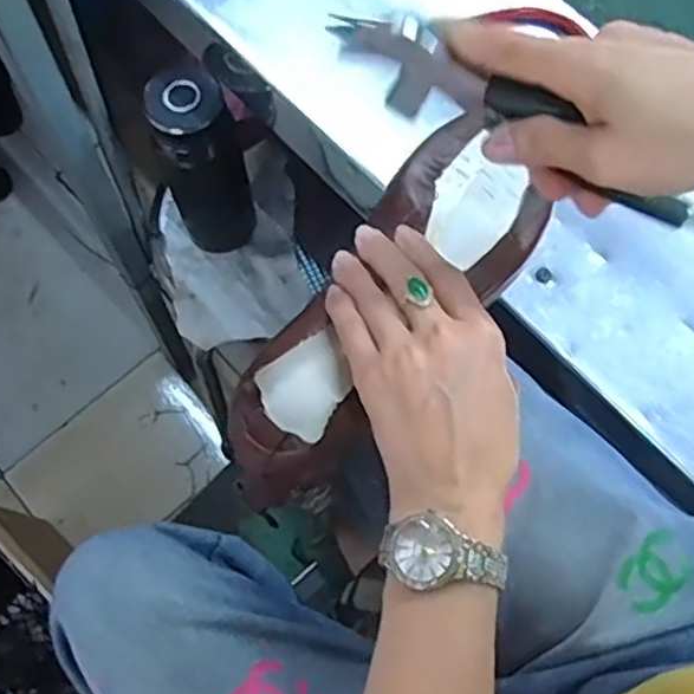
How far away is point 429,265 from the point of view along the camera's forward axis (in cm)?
37.5

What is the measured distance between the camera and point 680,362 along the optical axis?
519mm

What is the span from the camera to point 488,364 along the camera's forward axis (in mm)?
332

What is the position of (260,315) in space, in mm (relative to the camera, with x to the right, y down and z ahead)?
(-93, -34, 809)

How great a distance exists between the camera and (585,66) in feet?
0.994

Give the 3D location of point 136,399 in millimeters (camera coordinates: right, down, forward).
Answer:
(-357, 88, 1271)

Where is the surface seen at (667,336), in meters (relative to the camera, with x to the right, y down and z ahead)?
(0.223, -0.007, 0.525)

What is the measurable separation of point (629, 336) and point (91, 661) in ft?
1.335

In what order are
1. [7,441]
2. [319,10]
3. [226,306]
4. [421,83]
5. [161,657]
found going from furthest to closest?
[7,441] > [226,306] > [319,10] > [161,657] > [421,83]

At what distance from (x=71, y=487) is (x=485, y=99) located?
1071mm

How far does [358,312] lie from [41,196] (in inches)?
46.24

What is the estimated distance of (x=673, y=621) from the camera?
1.494 ft

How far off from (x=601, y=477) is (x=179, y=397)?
2.987 feet

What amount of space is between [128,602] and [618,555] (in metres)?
0.298

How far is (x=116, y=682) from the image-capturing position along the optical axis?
444 mm

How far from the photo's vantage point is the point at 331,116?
57.0 centimetres

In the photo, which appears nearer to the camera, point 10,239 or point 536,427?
point 536,427

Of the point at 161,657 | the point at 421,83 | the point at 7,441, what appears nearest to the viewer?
the point at 421,83

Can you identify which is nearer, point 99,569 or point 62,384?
point 99,569

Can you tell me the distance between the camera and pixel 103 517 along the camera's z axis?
1221 mm

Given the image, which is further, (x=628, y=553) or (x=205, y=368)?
(x=205, y=368)

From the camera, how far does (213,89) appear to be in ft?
2.117

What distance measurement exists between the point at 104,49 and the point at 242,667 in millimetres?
544
